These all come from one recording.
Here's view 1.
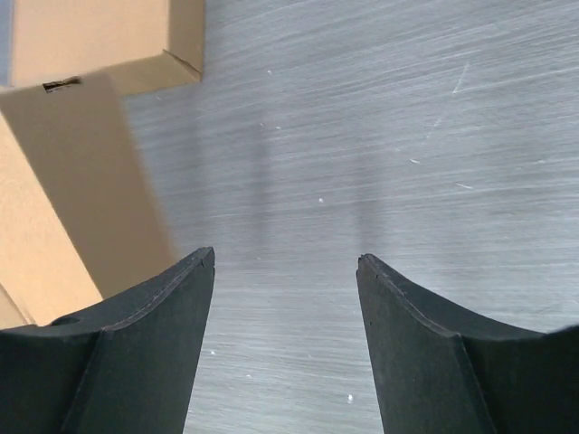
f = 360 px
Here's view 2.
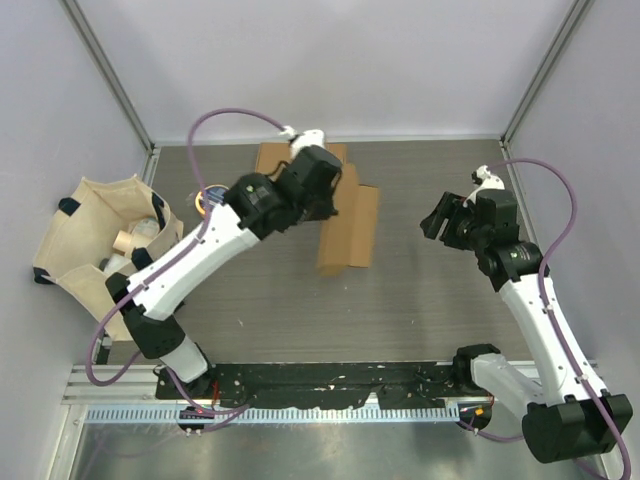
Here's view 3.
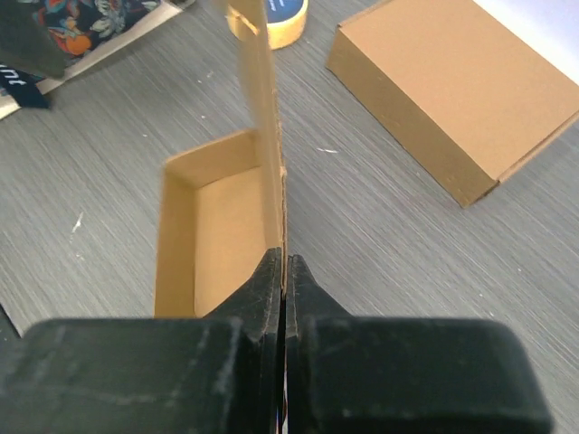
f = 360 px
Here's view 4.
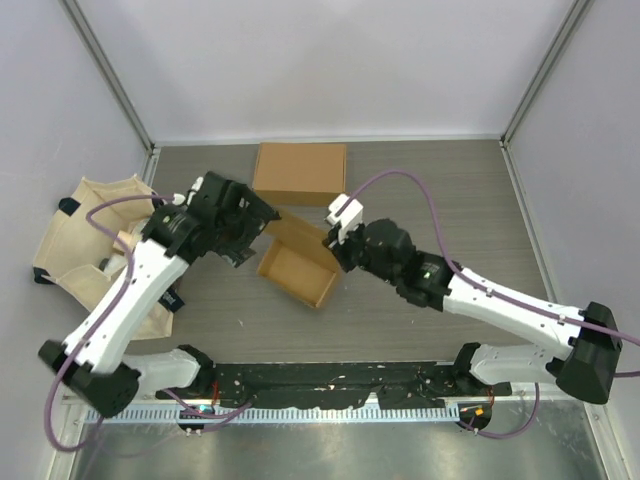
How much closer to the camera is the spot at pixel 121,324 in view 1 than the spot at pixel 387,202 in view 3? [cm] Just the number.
33.5
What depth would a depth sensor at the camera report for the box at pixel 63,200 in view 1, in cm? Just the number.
20.6
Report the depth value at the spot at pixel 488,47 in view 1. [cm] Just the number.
30.3
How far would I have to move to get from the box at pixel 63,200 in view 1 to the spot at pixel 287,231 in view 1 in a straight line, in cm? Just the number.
20.9
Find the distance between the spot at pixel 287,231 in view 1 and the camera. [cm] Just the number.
36.8
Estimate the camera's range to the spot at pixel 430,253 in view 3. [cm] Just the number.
38.9
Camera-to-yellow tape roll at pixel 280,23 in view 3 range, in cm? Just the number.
44.6
